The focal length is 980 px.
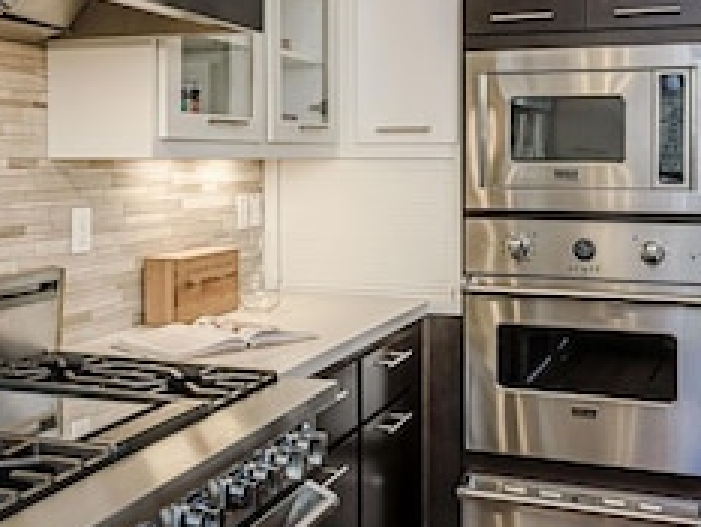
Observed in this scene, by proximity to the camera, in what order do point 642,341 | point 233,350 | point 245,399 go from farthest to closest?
1. point 642,341
2. point 233,350
3. point 245,399

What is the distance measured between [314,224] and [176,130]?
44.2 inches

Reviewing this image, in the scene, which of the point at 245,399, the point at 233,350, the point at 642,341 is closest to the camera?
the point at 245,399

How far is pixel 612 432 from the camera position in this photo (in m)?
2.90

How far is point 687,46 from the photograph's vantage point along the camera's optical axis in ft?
9.00

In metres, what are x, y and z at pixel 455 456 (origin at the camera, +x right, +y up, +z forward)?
(0.33, -0.60, 3.11)

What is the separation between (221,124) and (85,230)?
416 millimetres

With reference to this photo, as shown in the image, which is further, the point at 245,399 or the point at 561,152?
the point at 561,152

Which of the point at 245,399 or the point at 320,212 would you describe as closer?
the point at 245,399

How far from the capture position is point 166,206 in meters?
2.73

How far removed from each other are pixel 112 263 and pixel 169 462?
1.10 meters

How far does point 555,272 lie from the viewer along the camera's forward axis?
294 cm

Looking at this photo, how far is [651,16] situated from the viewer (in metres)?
2.77

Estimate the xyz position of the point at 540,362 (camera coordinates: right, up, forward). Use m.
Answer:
(0.59, -0.30, 3.03)

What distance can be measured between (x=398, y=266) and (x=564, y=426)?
723 mm

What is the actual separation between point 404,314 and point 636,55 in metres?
1.02

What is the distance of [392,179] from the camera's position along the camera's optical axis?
3.19m

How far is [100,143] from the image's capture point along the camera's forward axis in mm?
2202

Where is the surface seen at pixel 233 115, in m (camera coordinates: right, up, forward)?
(-0.30, 0.38, 2.49)

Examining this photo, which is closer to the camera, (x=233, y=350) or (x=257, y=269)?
(x=233, y=350)

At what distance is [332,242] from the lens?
327 centimetres

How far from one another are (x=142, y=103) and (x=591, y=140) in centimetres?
138

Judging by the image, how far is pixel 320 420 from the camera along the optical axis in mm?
2300
